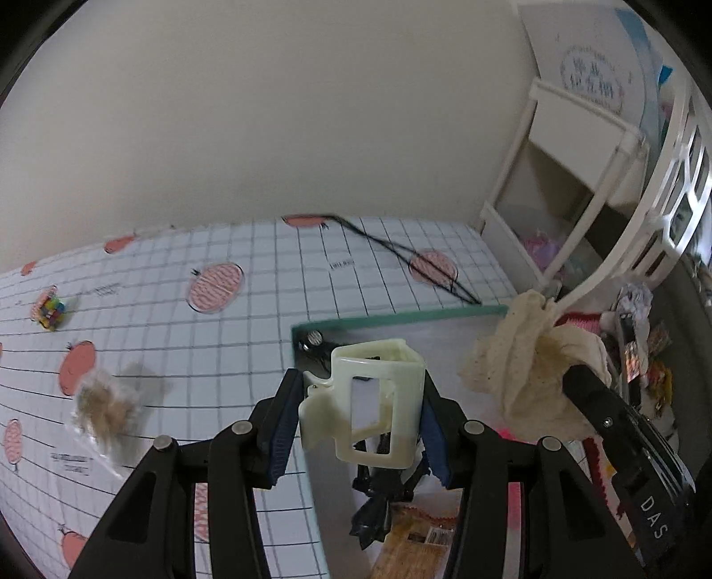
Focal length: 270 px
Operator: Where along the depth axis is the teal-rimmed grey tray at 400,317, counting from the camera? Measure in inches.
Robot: 9.6in
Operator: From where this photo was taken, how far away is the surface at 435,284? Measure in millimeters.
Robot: 312mm
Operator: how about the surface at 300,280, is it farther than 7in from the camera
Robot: yes
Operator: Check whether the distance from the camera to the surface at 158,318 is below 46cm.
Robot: yes
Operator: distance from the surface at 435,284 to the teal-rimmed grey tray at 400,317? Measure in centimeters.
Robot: 9.4cm
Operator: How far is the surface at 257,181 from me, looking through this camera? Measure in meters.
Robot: 0.371m
